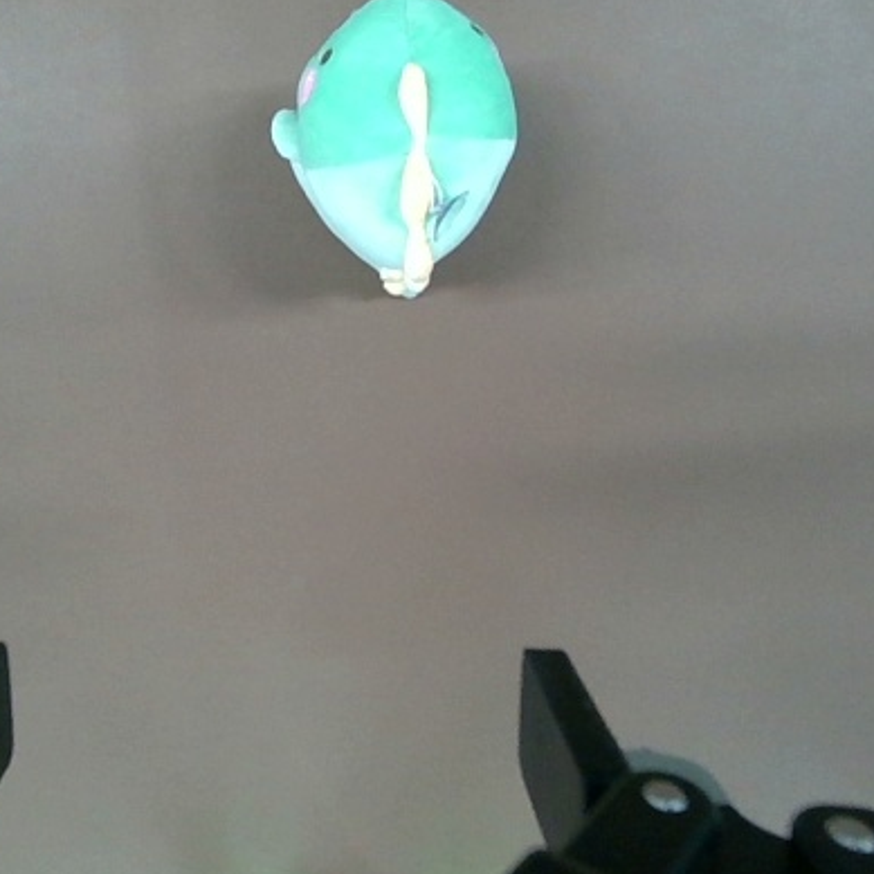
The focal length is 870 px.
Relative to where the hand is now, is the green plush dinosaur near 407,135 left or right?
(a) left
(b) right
b
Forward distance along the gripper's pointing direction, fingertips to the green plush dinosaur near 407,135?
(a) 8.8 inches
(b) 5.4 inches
a
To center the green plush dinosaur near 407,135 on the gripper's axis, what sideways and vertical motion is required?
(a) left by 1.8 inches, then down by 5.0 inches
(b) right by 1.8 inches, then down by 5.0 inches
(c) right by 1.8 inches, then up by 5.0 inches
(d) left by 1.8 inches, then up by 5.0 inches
c
